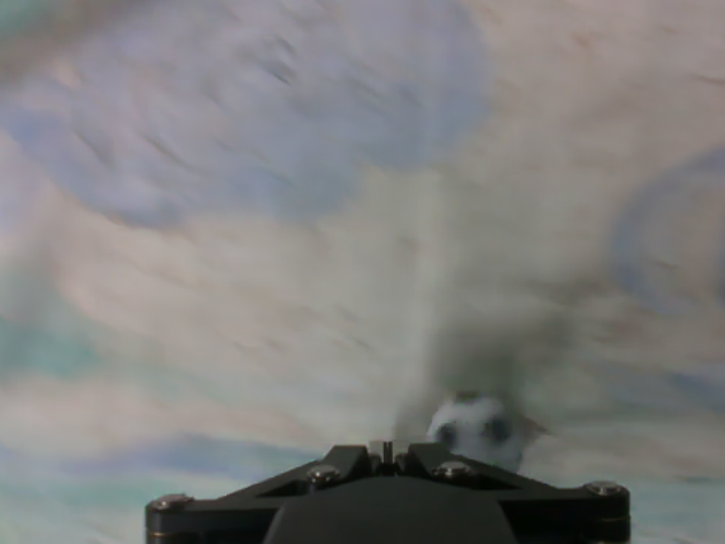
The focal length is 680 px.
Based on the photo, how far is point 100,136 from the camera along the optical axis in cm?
27.8

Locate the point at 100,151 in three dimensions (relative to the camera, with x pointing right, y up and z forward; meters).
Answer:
(-0.104, 0.048, 0.279)

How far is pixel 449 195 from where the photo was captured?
0.26 meters

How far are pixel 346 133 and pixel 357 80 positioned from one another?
0.02 m

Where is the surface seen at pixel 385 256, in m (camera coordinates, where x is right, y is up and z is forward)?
(0.009, 0.006, 0.271)

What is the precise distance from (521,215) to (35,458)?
0.23 meters

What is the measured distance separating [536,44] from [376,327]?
0.409ft

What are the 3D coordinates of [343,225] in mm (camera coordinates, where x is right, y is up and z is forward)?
(-7, 18, 271)

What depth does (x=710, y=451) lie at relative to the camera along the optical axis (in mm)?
267

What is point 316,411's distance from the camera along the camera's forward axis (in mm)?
288

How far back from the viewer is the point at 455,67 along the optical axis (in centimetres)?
25.4

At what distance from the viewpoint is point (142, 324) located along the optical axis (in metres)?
0.29

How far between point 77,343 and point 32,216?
0.182 feet

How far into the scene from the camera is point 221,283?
0.929 ft

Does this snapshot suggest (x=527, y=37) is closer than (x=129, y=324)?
Yes

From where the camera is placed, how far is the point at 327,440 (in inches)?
11.38

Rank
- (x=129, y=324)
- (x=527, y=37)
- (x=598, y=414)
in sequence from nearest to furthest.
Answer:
(x=527, y=37), (x=598, y=414), (x=129, y=324)

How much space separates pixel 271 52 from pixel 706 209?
0.17 meters

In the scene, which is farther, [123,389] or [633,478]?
[123,389]

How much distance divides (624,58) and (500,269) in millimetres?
90

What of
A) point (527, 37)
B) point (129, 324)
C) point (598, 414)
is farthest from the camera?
point (129, 324)

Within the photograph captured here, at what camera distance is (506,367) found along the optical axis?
0.27 meters

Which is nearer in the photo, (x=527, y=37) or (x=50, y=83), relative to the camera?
(x=527, y=37)
